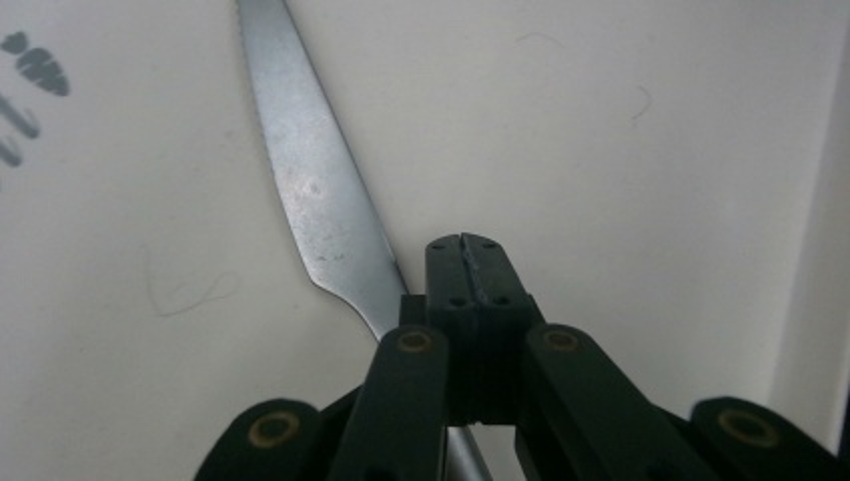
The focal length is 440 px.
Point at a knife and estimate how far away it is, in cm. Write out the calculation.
Location: (331, 215)
Edge pixels: (278, 182), (350, 151)
Apparent size = √((350 − 278)² + (182 − 151)²) = 78 px
Real size ≈ 2.0 cm
Depth = focal length × real size ÷ apparent size = 440 × 2.0 ÷ 78 = 11.3 cm
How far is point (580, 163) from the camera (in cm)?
12.4
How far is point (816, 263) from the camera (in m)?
0.123
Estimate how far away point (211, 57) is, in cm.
11.5
